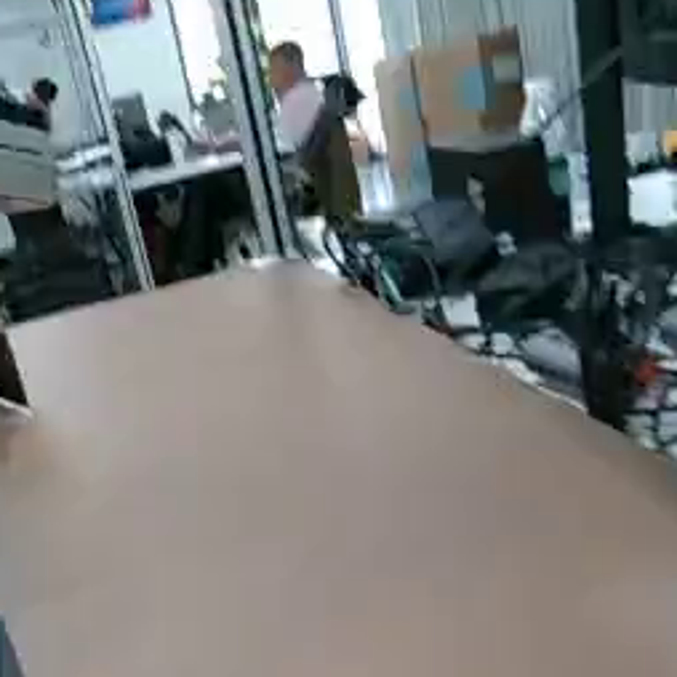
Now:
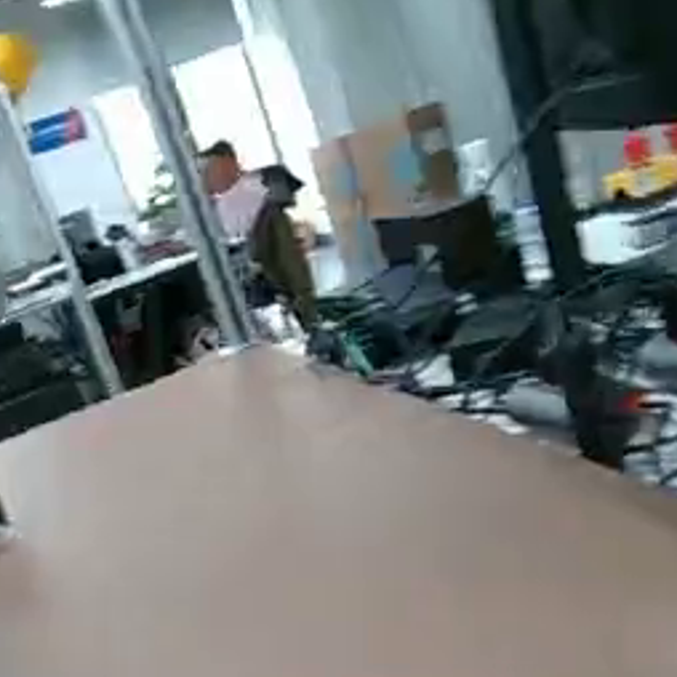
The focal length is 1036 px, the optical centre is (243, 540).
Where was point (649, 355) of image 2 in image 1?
[670, 322]
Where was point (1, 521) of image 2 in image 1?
[20, 400]
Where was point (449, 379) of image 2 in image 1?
[473, 320]
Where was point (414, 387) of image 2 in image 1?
[438, 323]
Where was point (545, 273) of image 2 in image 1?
[586, 225]
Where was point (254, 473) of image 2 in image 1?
[271, 386]
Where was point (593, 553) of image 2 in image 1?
[579, 505]
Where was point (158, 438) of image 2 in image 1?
[183, 339]
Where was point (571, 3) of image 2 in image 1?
out of view
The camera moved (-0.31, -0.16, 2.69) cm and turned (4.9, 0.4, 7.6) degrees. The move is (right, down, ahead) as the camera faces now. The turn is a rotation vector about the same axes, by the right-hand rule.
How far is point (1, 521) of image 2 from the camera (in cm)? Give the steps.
In image 1: (20, 400)
Lens distortion: small
With the camera's turn undone = (20, 400) rotated by (-4.9, -0.4, -7.6) degrees = (3, 520)
Shift in x = 3 - 1 = 2 px, too small to triangulate
Depth: about 95.9 cm
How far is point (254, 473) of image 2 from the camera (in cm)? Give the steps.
In image 1: (271, 386)
Lens distortion: small
With the camera's turn undone = (271, 386) rotated by (-4.9, -0.4, -7.6) degrees = (249, 474)
Shift in x = 249 - 254 = -5 px, too small to triangulate
Depth: about 85.3 cm
